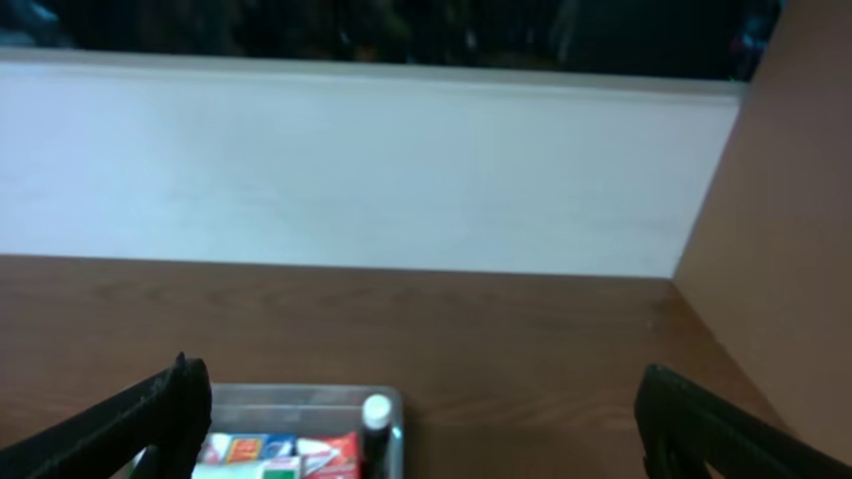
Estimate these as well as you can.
Distance from the claw tips to the white cap is estimated at 15.4 inches.
